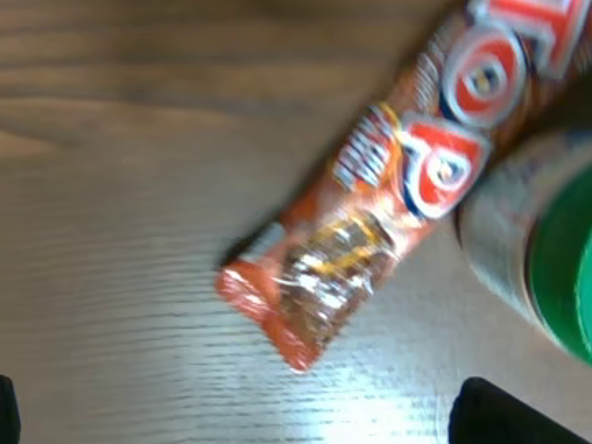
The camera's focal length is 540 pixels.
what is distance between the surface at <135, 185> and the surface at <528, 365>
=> 17.3 cm
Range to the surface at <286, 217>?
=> 20.1 cm
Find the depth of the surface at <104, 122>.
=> 19.6 cm
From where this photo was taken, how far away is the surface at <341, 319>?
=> 20.3 cm
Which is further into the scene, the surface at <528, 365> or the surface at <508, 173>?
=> the surface at <528, 365>
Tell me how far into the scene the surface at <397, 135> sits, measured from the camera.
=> 19.0 cm
